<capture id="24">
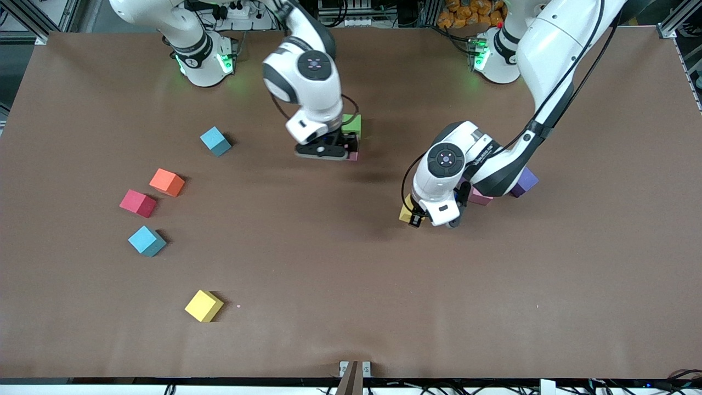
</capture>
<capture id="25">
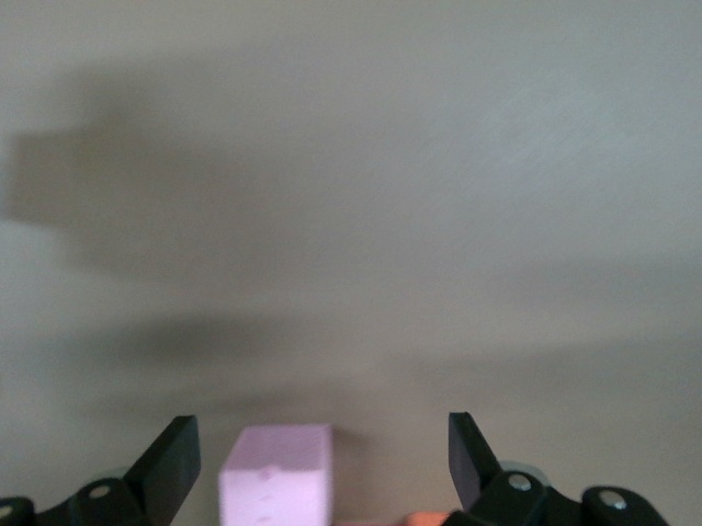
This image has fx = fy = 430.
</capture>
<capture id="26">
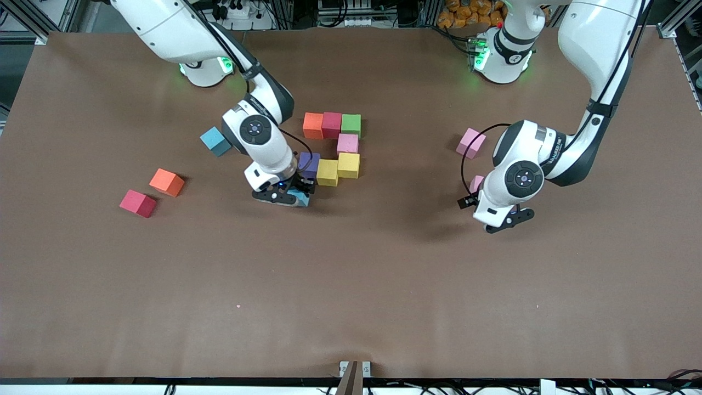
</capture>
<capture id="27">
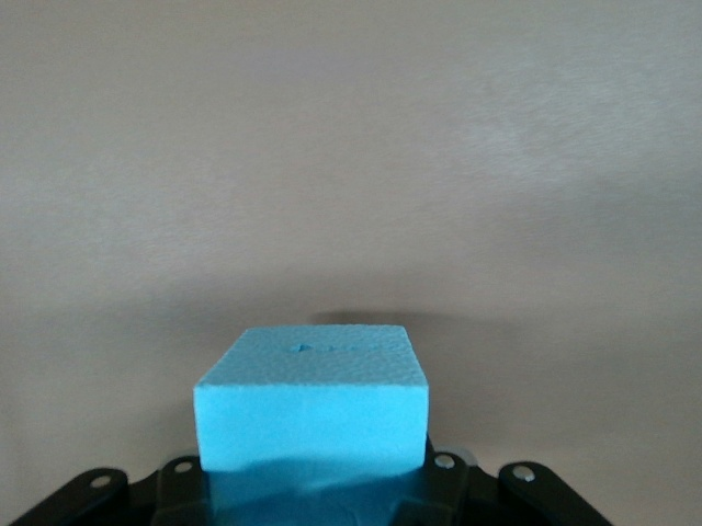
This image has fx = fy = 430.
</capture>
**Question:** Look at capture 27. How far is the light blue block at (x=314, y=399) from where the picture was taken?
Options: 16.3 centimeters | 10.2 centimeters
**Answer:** 10.2 centimeters

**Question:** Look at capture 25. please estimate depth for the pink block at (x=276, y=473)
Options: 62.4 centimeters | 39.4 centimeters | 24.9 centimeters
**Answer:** 24.9 centimeters

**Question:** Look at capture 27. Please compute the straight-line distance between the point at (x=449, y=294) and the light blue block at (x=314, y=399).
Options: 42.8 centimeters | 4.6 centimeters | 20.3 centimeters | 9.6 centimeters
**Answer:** 9.6 centimeters

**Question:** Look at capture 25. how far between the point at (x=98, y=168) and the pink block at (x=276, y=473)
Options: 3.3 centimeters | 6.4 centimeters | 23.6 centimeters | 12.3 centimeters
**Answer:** 23.6 centimeters

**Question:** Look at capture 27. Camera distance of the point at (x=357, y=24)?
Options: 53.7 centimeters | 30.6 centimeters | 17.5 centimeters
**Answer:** 17.5 centimeters

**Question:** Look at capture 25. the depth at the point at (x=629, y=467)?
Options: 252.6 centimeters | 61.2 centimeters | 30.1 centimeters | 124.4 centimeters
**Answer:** 30.1 centimeters

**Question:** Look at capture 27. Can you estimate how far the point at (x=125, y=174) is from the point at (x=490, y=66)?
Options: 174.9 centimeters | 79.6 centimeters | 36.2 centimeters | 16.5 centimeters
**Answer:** 16.5 centimeters

